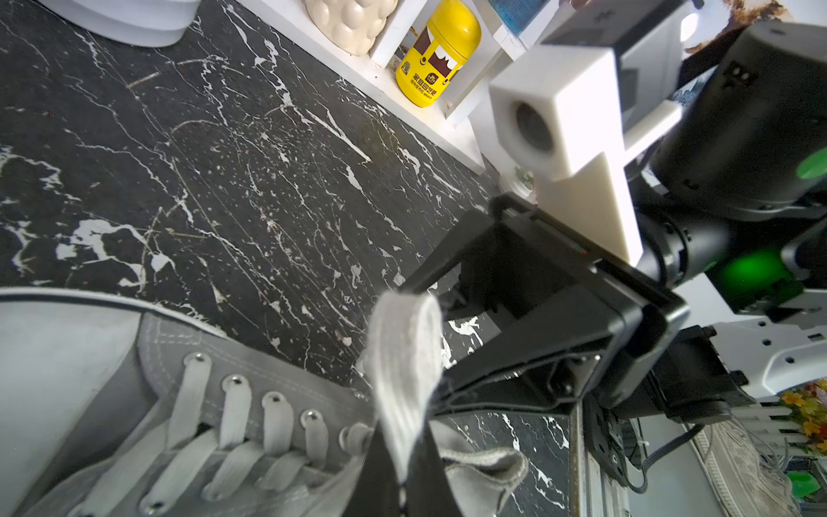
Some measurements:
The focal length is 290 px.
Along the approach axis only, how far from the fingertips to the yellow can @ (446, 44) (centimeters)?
38.4 cm
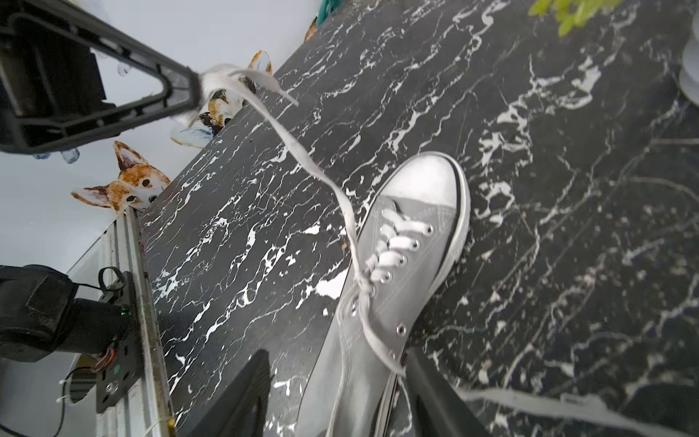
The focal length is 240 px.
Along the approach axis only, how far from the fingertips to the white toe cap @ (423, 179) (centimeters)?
14.6 cm
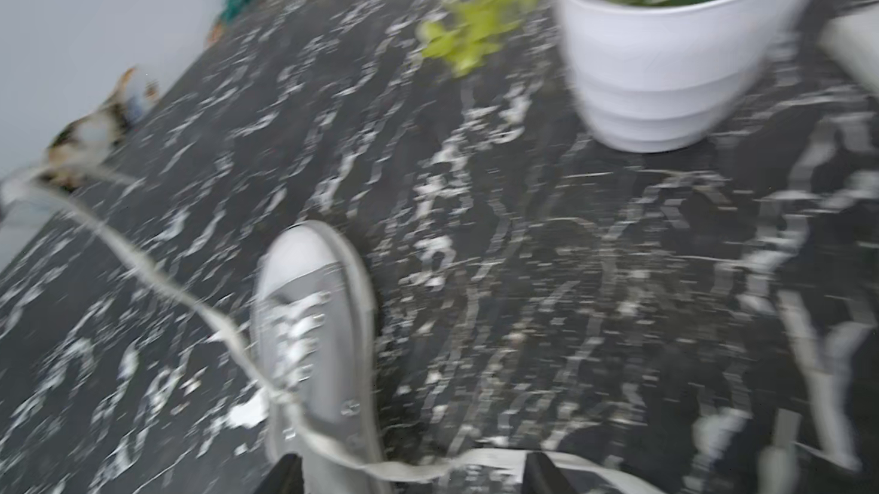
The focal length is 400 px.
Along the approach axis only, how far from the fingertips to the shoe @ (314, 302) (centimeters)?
16.5 cm
